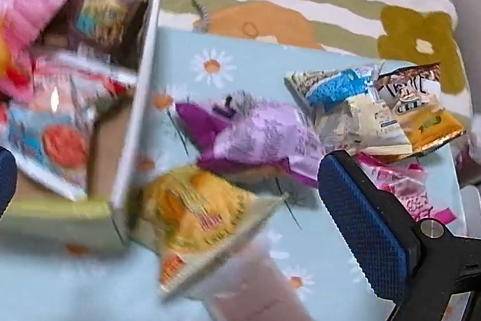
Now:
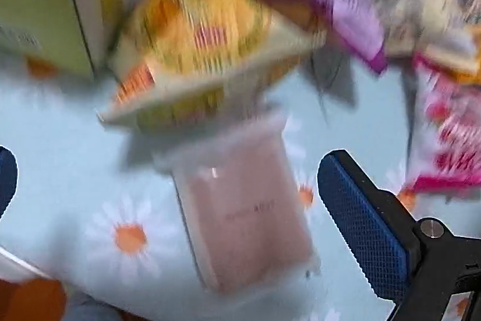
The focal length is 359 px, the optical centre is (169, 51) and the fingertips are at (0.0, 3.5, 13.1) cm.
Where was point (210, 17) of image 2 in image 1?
[207, 206]
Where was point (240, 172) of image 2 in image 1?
[248, 287]
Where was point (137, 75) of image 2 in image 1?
[173, 263]
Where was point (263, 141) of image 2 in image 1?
[258, 261]
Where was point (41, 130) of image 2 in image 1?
[94, 293]
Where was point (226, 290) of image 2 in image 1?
out of view
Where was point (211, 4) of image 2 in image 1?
[205, 196]
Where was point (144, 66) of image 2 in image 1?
[174, 255]
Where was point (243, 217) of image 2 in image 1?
[259, 314]
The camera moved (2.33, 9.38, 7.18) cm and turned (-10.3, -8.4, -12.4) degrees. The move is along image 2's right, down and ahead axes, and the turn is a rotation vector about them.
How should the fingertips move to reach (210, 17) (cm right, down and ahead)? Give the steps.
Match in image 1: (207, 206)
Lens distortion: too large to triangulate
Depth: about 18.7 cm
Right of the camera = (x - centre x) * depth / focal length = (210 - 169) * 18.7 / 359 = 2.1 cm
Down from the camera = (y - centre y) * depth / focal length = (17 - 51) * 18.7 / 359 = -1.8 cm
Offset = (right, down, depth) - fingertips = (2.1, -1.8, 18.7) - (0.0, 3.5, 13.1) = (2.1, -5.3, 5.6) cm
Between the fingers? no
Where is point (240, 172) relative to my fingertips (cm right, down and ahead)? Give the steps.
Match in image 1: (248, 287)
Lens distortion: too large to triangulate
Depth: about 21.5 cm
Right of the camera: about 4.5 cm
Down from the camera: about 7.6 cm
Offset = (right, down, depth) - fingertips = (4.5, 7.6, 21.5) - (0.0, 3.5, 13.1) = (4.5, 4.1, 8.4) cm
Between the fingers? no
